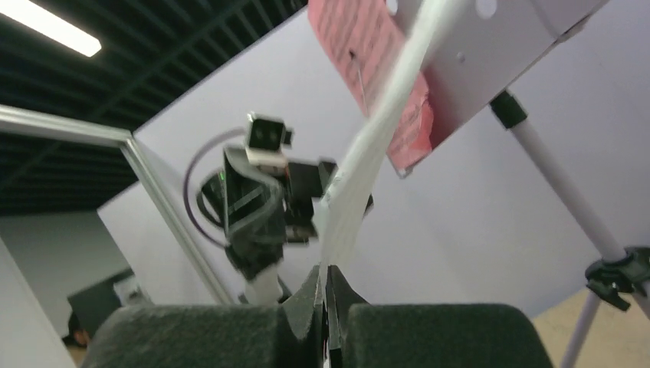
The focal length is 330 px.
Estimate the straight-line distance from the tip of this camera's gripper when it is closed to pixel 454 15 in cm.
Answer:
25.9

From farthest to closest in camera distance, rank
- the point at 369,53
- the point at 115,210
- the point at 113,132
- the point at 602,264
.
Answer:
the point at 115,210 → the point at 113,132 → the point at 369,53 → the point at 602,264

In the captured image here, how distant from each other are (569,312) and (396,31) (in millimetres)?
690

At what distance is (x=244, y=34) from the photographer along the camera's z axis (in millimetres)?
2743

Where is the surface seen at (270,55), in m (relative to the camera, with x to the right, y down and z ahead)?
(-0.157, -0.348, 0.871)

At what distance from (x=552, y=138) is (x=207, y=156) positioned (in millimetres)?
852

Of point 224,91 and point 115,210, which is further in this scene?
point 115,210

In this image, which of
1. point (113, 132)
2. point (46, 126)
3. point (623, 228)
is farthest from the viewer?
point (113, 132)

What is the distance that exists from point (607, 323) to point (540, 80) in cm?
51.7

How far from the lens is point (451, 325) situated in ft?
0.11

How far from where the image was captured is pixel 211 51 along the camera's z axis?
2718mm

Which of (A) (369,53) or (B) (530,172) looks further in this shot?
(B) (530,172)

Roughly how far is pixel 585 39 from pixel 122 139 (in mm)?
1136

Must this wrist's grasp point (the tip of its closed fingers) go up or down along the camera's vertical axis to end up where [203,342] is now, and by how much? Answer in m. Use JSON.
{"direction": "up", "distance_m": 0.021}

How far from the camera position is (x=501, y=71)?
0.26 m

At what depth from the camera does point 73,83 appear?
2.32 m

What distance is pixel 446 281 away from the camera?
79.3cm

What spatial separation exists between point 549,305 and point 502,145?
0.38 m

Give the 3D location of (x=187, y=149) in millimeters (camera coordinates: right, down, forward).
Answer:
(-393, -107, 909)

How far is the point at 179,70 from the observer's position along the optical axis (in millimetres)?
2710

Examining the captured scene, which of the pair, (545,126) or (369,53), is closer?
(369,53)

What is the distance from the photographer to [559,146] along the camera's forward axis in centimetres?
74.7

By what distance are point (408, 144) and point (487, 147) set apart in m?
0.43

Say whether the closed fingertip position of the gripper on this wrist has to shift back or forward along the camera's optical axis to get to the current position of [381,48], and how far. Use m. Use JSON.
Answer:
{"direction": "forward", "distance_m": 0.246}

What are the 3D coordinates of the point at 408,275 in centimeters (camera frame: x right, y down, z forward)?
(18.8, 21.3, 80.9)

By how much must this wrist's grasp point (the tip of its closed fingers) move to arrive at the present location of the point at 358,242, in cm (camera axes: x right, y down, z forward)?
(7.0, 9.9, 68.0)

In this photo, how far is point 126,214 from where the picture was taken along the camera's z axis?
105.1 centimetres
